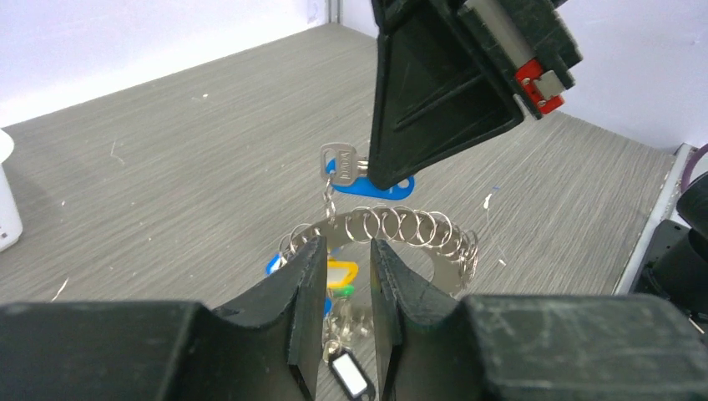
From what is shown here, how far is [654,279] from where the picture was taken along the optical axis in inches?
13.35

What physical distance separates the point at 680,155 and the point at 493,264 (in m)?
0.381

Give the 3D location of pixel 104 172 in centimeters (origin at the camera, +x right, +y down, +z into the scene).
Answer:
(-30.5, -3.7, 43.8)

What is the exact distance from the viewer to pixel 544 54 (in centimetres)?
11.3

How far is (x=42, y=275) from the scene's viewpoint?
33.3 centimetres

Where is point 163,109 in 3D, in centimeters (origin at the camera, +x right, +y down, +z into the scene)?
(-28.7, -14.0, 54.0)

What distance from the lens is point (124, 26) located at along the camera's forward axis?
0.563 meters

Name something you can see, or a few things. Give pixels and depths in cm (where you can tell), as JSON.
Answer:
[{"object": "keyring", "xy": [392, 225]}, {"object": "yellow tag", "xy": [338, 271]}, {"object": "blue-tagged key", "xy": [338, 159], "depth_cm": 19.0}]

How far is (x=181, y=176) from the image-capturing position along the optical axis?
43.8cm

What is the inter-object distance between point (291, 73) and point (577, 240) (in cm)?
51.0

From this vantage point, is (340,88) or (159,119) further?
(340,88)

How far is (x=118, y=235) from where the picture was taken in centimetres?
37.1

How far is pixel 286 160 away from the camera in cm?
46.8

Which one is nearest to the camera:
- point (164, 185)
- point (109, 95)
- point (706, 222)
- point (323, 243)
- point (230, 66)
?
point (323, 243)

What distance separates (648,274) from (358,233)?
0.314 metres

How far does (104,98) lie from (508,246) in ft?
2.016

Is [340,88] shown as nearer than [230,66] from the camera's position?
Yes

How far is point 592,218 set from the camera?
41.7 centimetres
